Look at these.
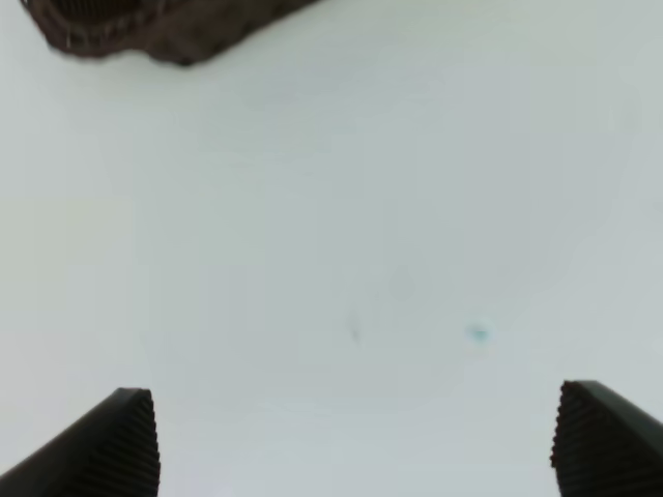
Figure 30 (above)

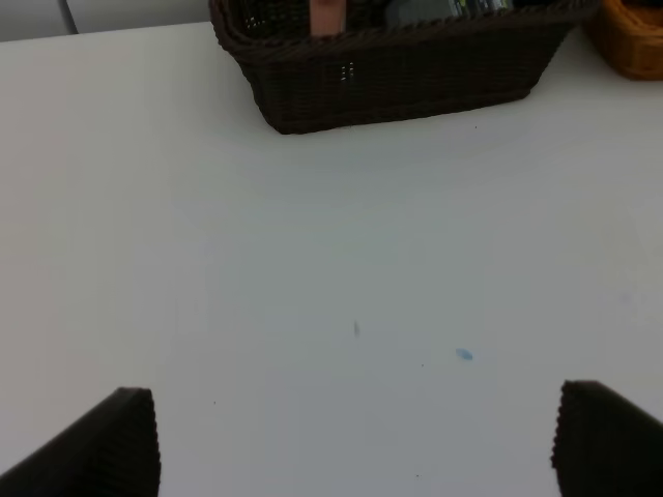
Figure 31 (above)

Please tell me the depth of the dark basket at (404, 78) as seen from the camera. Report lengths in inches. Maybe 19.5 inches.
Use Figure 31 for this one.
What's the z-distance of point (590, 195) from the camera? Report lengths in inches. Depth: 19.1 inches.
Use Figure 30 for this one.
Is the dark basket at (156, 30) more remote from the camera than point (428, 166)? nope
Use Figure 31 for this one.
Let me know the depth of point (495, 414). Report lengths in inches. I'd say 15.0 inches.
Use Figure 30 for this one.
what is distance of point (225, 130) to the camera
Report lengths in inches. Estimated at 15.7 inches.
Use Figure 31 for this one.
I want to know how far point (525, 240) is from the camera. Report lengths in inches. It's roughly 18.1 inches from the lens.
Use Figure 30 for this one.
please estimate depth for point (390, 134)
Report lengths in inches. 15.1 inches from the camera.
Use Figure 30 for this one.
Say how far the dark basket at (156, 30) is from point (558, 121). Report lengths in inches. The distance is about 8.9 inches.
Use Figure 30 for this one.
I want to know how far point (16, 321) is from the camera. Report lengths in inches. Maybe 16.2 inches.
